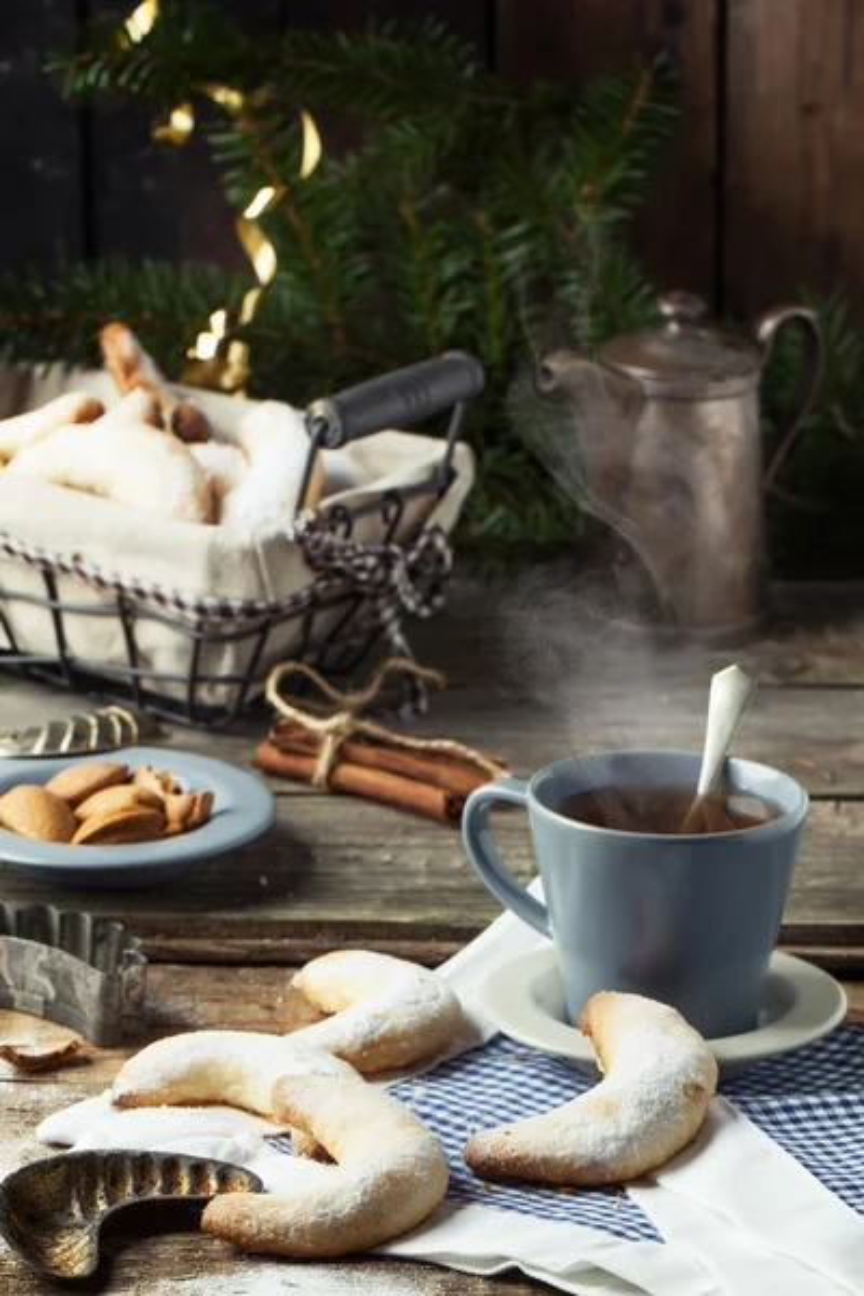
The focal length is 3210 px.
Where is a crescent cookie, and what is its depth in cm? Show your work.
Location: (614, 1107)
Endpoints: (493, 1178), (700, 1037)
Span in pixels = √((700 − 493)² + (1178 − 1037)²) = 250 px
Real span ≈ 8.4 cm
Distance from the camera = focal length × real span ÷ span in pixels = 3210 × 8.4 ÷ 250 = 107.9 cm
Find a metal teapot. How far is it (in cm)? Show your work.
Location: (683, 456)
Endpoints: (670, 292), (700, 633)
Span in pixels = √((700 − 670)² + (633 − 292)²) = 342 px
Real span ≈ 18.2 cm
Distance from the camera = focal length × real span ÷ span in pixels = 3210 × 18.2 ÷ 342 = 170.8 cm
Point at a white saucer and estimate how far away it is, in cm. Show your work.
Location: (776, 1029)
Endpoints: (478, 1003), (845, 1011)
Span in pixels = √((845 − 478)² + (1011 − 1003)²) = 367 px
Real span ≈ 13.4 cm
Distance from the camera = focal length × real span ÷ span in pixels = 3210 × 13.4 ÷ 367 = 117.2 cm
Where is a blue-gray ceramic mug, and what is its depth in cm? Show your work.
Location: (649, 886)
Endpoints: (467, 808), (774, 938)
Span in pixels = √((774 − 467)² + (938 − 808)²) = 333 px
Real span ≈ 11.9 cm
Distance from the camera = focal length × real span ÷ span in pixels = 3210 × 11.9 ÷ 333 = 114.7 cm
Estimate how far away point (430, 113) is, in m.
1.902
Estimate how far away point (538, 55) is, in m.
2.048
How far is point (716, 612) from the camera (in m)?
1.739
